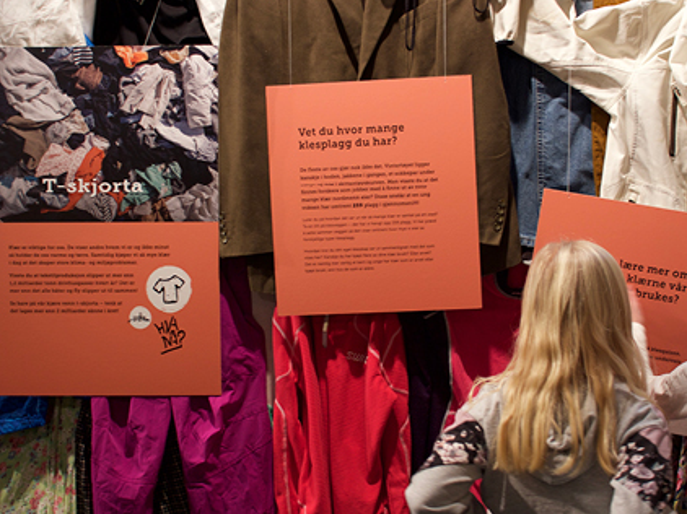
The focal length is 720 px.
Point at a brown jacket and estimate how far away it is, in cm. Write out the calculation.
Location: (347, 54)
Opposite edges: (220, 54), (503, 93)
Size in the image = √((503 - 220)² + (93 - 54)²) = 286 px
Physical size ≈ 56.6 cm
Distance from the camera = focal length · physical size / size in the image = 720 · 56.6 / 286 = 142.5 cm
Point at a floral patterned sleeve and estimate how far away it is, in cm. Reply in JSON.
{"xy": [453, 487], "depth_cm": 99.6}
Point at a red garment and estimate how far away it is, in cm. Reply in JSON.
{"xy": [341, 435], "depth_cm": 148.3}
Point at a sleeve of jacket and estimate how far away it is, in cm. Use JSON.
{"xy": [396, 435], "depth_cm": 148.2}
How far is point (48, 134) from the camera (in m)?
1.470
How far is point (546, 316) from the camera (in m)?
1.037
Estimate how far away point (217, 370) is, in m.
1.479
